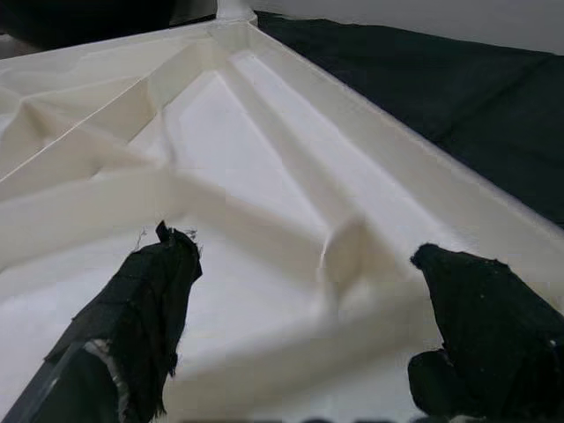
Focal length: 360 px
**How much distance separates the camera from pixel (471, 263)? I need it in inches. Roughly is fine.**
Pixel (471, 263) sits about 3 inches away.

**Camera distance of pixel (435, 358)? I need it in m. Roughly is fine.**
I'd say 0.09 metres.

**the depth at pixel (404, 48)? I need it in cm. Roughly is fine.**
Somewhere near 38 centimetres.

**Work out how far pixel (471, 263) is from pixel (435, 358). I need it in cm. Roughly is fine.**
3 centimetres or so.

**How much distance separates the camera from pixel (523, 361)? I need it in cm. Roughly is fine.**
6 centimetres, roughly.

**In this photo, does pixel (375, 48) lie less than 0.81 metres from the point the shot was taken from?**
yes

